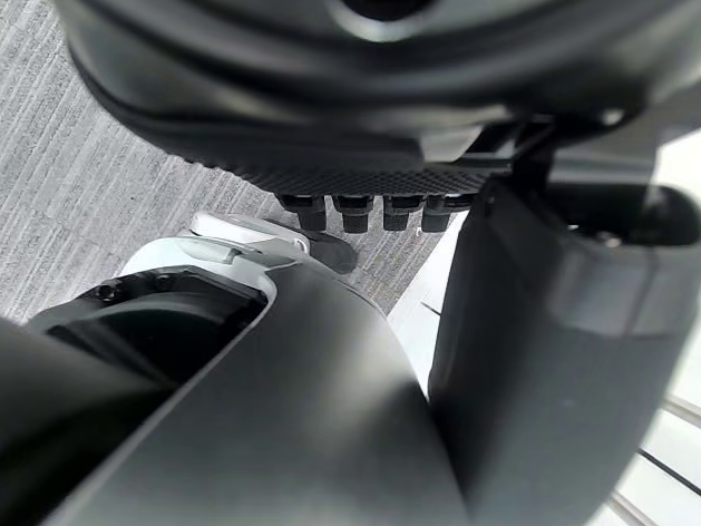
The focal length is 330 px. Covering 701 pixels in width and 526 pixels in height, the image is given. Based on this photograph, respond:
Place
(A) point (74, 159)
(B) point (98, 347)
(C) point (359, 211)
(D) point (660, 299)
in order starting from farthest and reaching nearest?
(A) point (74, 159) → (C) point (359, 211) → (B) point (98, 347) → (D) point (660, 299)

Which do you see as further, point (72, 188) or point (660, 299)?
point (72, 188)

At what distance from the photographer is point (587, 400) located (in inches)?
1.71

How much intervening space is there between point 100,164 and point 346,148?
26.20 inches

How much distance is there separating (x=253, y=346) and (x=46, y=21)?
0.749m

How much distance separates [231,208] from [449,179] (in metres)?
0.597

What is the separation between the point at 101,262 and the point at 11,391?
0.671 m

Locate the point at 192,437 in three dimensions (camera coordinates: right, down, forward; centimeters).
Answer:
(-2.1, 2.3, 4.5)

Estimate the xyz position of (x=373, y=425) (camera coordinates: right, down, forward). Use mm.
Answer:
(4, 31, 61)

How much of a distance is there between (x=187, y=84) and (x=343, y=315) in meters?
0.068

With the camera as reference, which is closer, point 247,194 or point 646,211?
point 646,211

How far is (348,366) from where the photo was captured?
0.243 ft

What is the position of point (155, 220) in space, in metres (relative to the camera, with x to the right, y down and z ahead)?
(-0.336, -0.073, 0.597)

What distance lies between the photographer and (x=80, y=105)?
0.552 metres

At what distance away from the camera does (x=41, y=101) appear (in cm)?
54.2

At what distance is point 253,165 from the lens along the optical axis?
0.231ft

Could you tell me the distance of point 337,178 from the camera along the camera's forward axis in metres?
0.076

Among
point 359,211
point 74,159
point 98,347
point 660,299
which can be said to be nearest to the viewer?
point 660,299

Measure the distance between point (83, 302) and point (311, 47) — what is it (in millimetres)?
107

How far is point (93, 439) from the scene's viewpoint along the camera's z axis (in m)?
0.046

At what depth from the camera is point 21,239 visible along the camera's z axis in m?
0.573

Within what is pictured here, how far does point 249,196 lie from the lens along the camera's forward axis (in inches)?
24.20

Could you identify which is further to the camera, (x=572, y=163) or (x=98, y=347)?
(x=98, y=347)
